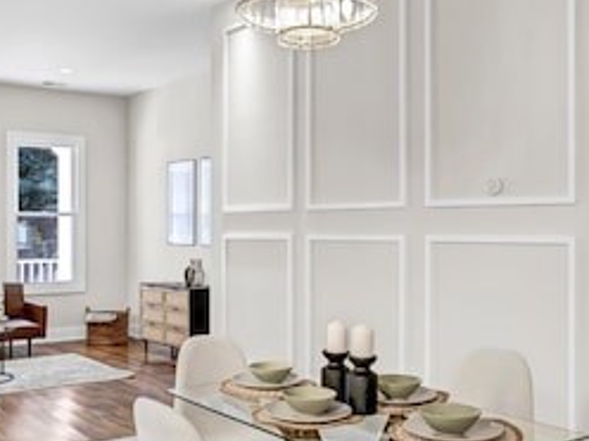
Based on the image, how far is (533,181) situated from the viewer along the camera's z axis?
337cm

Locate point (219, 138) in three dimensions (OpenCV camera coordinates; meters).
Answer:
(-0.53, -0.57, 5.38)

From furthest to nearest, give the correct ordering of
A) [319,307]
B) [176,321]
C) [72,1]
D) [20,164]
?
[20,164]
[176,321]
[72,1]
[319,307]

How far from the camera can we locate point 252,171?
16.7 feet

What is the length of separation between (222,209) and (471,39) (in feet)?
7.60

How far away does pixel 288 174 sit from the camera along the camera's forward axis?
473 cm

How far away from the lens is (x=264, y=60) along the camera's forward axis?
16.2 feet

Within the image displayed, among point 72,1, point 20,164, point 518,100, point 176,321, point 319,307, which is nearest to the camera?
point 518,100

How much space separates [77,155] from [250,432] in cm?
665

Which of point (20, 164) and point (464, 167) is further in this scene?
point (20, 164)

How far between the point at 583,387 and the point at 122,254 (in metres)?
6.99

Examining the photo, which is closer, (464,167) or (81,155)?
(464,167)

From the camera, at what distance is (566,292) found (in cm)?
326

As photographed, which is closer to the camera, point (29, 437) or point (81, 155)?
point (29, 437)

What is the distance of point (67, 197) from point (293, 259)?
16.8 ft

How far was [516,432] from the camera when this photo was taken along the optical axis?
218 centimetres

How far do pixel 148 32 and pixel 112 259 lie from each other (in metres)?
3.74

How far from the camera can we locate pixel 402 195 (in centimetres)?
397

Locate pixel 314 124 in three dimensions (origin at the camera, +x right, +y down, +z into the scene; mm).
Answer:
(112, -560, 4543)

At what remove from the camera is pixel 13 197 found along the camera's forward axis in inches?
337

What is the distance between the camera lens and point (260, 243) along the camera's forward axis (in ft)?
16.4

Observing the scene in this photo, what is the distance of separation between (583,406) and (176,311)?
478 cm

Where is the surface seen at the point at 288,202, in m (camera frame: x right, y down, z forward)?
(-0.04, -0.11, 4.74)
